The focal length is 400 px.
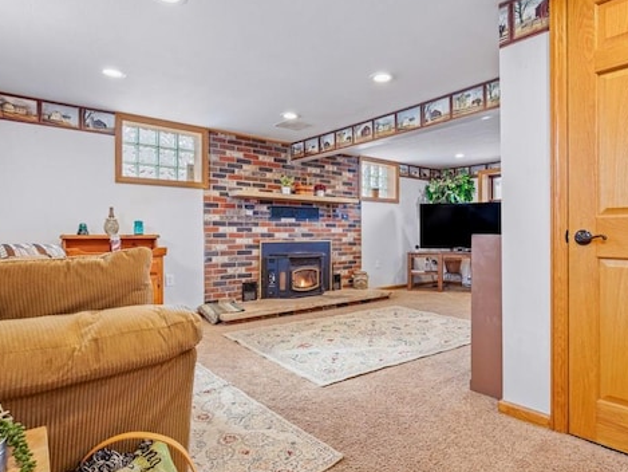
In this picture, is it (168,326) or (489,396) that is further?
(489,396)

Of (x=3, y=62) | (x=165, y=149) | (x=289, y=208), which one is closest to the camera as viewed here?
(x=3, y=62)

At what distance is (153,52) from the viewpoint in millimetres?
2880

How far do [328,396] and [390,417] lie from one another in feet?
1.42

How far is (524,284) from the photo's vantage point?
196 centimetres

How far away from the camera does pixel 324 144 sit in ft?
16.8

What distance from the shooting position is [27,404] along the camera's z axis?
107 centimetres

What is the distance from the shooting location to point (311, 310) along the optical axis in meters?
4.96

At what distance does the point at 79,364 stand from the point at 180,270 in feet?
12.6

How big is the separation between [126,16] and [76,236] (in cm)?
227

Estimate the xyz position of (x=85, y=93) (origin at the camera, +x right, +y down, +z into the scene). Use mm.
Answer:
(-2049, -1285, 3780)

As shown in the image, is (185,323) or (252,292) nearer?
(185,323)

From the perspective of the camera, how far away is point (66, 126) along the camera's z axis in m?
4.13

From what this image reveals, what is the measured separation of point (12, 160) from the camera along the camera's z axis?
3900mm

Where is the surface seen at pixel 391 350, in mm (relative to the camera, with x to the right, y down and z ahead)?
(632, 923, 3183)

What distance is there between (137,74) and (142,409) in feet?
9.38

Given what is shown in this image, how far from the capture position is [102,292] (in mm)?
1356

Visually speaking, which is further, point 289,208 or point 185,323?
point 289,208

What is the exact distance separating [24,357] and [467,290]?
20.4 feet

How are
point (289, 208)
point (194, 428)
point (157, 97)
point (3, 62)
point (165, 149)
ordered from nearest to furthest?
point (194, 428), point (3, 62), point (157, 97), point (165, 149), point (289, 208)

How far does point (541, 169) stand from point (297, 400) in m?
1.79

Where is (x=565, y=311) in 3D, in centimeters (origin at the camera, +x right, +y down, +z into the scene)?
(118, 35, 178)

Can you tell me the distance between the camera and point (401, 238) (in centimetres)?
689
